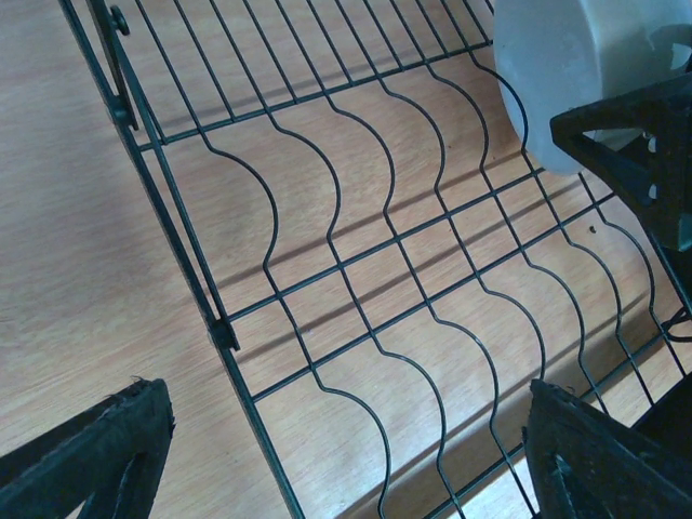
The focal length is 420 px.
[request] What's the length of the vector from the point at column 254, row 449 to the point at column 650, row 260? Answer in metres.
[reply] The distance is about 0.303 meters.
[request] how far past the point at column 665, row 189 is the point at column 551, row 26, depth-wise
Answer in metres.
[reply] The point at column 551, row 26 sits 0.046 meters further back.
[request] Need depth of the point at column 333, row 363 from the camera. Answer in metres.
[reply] Roughly 0.226 meters from the viewpoint.
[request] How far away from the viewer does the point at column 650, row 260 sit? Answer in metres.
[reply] Estimated at 0.309 meters.
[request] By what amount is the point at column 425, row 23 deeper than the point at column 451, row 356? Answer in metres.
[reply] About 0.047 meters further away.
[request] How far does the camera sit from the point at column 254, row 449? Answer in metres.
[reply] Maybe 0.206 meters.
